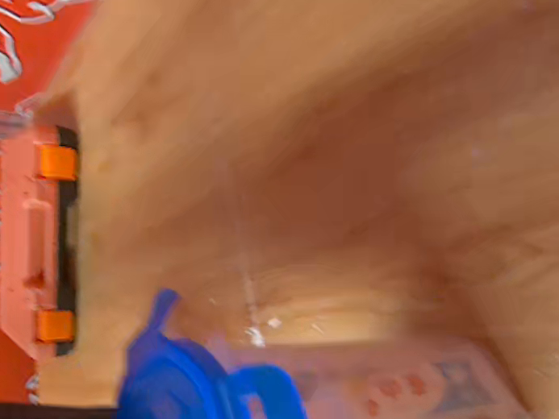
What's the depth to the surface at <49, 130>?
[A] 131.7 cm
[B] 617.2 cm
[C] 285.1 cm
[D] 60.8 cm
[D] 60.8 cm

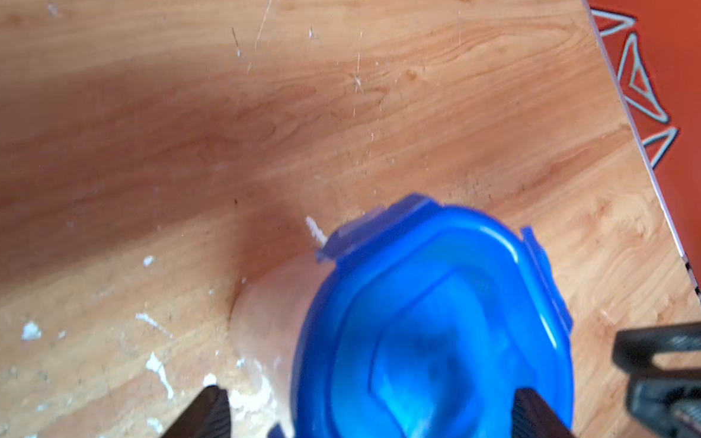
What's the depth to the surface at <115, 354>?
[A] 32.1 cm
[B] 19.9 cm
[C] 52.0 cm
[B] 19.9 cm

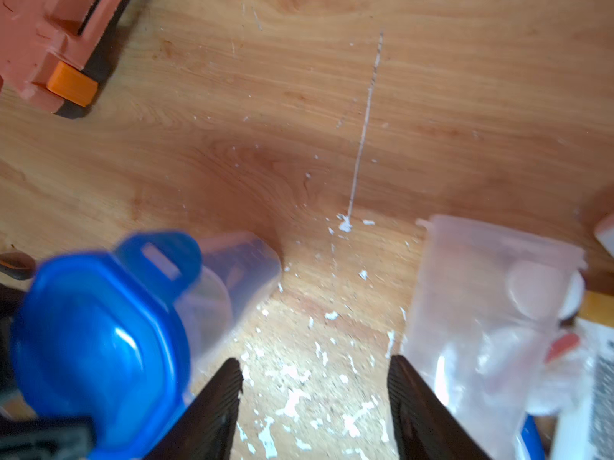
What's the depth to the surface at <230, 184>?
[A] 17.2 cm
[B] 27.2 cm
[B] 27.2 cm

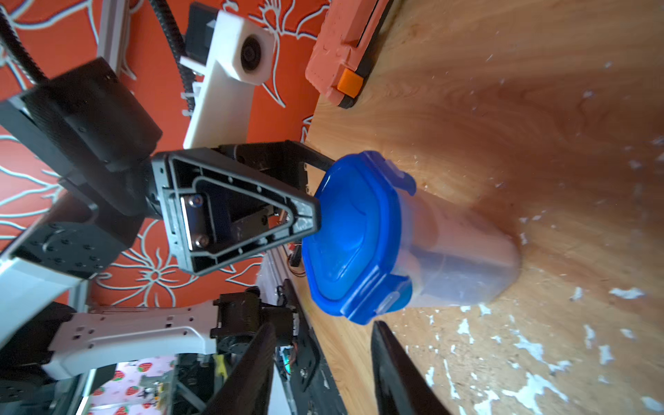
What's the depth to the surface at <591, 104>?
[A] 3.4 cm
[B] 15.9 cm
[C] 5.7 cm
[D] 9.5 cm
[B] 15.9 cm

